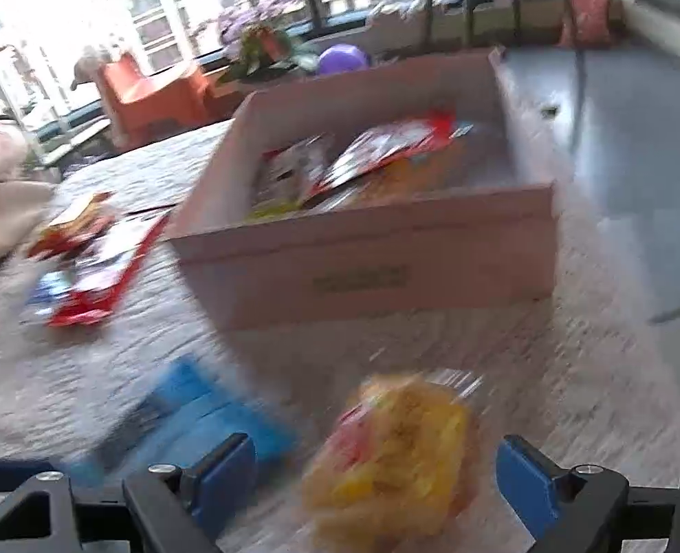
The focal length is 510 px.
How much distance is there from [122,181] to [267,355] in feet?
1.113

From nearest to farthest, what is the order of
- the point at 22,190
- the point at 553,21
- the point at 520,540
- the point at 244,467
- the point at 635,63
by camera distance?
the point at 244,467
the point at 520,540
the point at 22,190
the point at 635,63
the point at 553,21

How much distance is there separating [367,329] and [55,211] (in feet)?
1.409

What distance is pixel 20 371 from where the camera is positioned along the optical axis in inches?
12.88

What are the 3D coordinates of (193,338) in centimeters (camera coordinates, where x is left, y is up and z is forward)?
(8.9, -3.6, 30.0)

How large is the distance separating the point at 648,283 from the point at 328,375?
0.885 meters

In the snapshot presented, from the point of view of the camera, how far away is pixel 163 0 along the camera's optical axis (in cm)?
212.9

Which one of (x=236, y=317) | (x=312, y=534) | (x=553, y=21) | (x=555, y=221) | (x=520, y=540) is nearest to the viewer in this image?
(x=520, y=540)

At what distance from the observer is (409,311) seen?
270mm

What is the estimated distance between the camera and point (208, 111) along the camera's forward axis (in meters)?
1.836

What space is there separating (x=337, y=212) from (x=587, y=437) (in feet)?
0.492

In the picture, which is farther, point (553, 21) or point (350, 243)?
point (553, 21)

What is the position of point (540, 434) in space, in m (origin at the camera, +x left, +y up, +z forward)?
(-0.085, -0.066, 0.200)

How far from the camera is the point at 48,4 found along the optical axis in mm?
2020

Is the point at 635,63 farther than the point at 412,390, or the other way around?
the point at 635,63

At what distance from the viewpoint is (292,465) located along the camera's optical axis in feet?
0.724

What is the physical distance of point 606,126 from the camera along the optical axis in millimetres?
1339

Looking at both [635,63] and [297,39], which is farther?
[297,39]

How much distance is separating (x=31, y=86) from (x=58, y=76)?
0.275m

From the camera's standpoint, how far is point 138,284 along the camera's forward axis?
35.9 centimetres

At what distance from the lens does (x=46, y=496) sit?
0.073 metres

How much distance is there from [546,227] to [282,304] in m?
0.142

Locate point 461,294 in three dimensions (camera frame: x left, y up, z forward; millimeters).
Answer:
(-62, -9, 258)
